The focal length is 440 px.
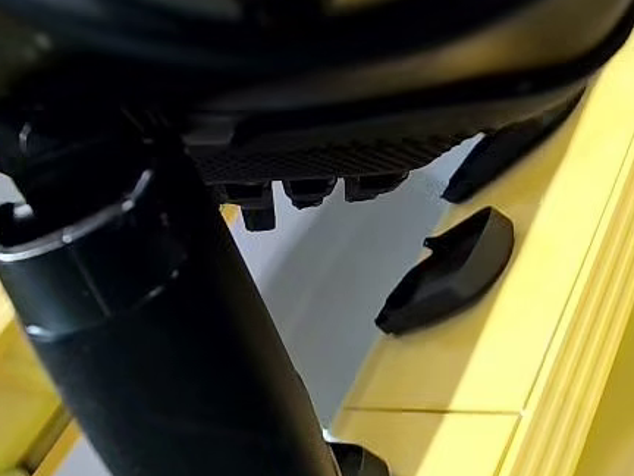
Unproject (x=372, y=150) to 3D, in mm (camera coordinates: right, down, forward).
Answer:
(8, -13, 73)

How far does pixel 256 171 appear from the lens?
0.074 meters

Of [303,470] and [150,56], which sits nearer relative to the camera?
[150,56]

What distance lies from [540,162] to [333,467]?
2.096 ft

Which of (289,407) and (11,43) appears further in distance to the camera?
(289,407)

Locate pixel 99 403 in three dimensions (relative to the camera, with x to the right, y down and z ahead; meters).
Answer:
(-0.031, 0.023, 0.057)

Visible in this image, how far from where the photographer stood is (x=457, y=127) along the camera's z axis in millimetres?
70

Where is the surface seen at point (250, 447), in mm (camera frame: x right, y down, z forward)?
(-10, 32, 64)

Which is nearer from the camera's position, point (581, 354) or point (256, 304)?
point (256, 304)

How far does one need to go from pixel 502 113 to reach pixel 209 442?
6.3 cm

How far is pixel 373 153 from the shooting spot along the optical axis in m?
0.074

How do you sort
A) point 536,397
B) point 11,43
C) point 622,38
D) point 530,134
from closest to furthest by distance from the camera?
point 11,43 → point 622,38 → point 536,397 → point 530,134

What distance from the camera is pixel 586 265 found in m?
0.416

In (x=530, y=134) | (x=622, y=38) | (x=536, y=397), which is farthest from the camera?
(x=530, y=134)

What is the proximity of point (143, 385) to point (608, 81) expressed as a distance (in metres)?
0.687

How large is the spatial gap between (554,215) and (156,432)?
1.751 ft

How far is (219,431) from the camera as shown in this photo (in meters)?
0.061

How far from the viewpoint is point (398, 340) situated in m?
0.671

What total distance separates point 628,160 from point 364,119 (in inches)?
19.47

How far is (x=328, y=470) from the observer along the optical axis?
8.0 centimetres

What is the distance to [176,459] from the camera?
0.199 feet

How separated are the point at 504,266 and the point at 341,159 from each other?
0.500m

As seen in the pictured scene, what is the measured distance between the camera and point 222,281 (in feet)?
0.210
